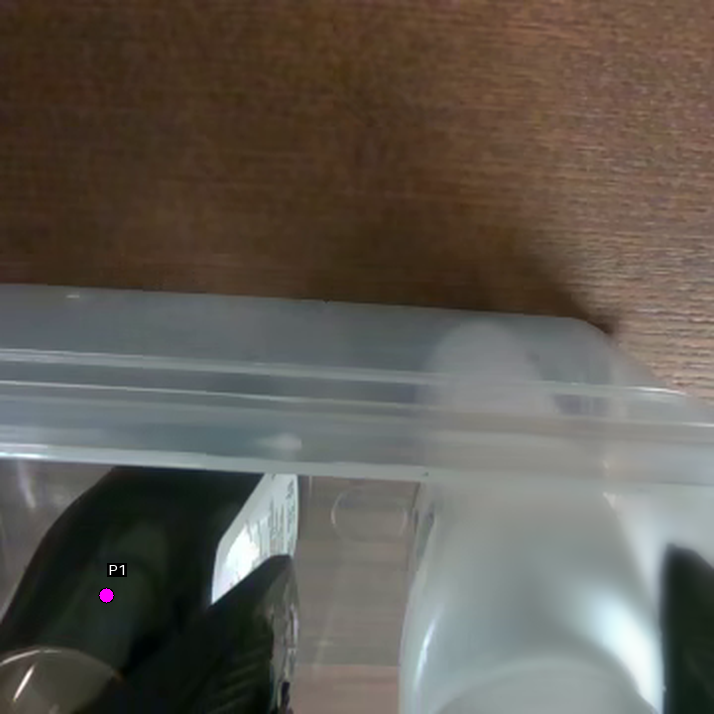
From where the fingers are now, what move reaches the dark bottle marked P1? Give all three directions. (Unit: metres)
0.05 m to the left / 0.00 m down / 0.00 m forward
